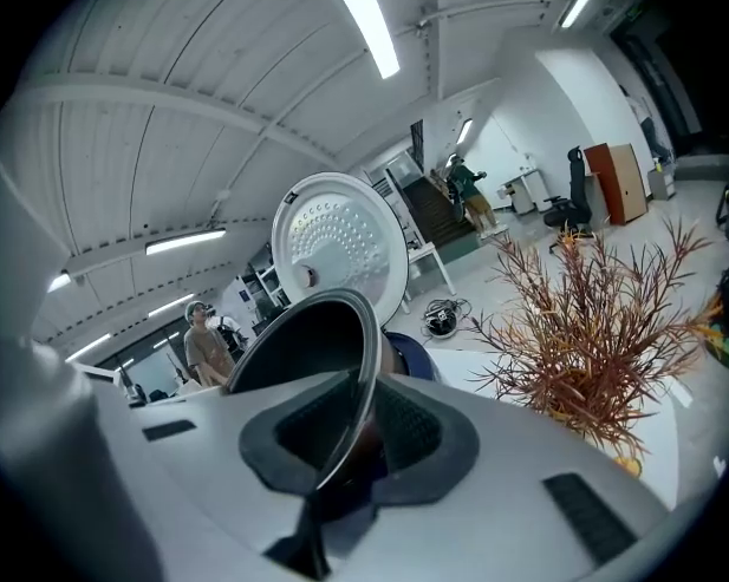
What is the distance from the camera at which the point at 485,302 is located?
1.76 metres

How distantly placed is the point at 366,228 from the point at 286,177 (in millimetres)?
3126

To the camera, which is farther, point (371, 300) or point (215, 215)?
point (215, 215)

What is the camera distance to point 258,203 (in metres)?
2.65

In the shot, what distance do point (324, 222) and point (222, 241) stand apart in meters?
3.94

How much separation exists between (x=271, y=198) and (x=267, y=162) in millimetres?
957

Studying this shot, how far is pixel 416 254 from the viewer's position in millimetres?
2388

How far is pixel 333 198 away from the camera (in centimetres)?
23.7

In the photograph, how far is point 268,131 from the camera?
1259 millimetres

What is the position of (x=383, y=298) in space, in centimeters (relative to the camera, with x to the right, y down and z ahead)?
(2.7, 1.0, 25.5)

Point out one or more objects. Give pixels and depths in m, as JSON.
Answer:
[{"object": "cooker lid", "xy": [342, 246], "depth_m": 0.263}]

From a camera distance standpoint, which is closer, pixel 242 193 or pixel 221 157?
pixel 221 157

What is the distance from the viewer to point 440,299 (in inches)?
94.84

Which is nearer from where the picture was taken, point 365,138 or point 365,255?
point 365,255

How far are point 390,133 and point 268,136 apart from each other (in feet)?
6.35

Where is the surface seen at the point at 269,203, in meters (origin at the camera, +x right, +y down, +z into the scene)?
(-1.765, -1.630, 2.888)

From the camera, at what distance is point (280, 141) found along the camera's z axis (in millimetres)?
1496

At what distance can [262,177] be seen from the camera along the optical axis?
6.980 feet
